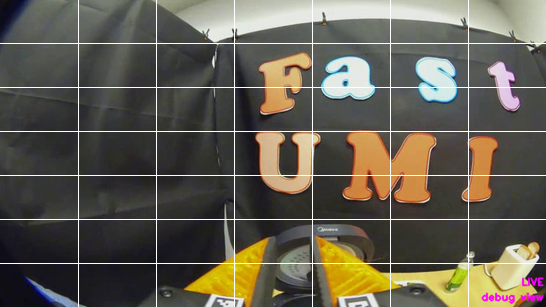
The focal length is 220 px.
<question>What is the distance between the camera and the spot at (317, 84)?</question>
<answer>0.881 m</answer>
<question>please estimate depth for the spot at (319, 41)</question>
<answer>0.878 m</answer>
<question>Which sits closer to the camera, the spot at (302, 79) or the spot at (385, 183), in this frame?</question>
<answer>The spot at (385, 183)</answer>
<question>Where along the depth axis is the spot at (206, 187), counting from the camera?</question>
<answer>1.003 m</answer>
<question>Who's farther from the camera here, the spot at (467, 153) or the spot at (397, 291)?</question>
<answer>The spot at (467, 153)</answer>
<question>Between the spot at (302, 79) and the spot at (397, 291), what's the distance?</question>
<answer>0.975 m</answer>
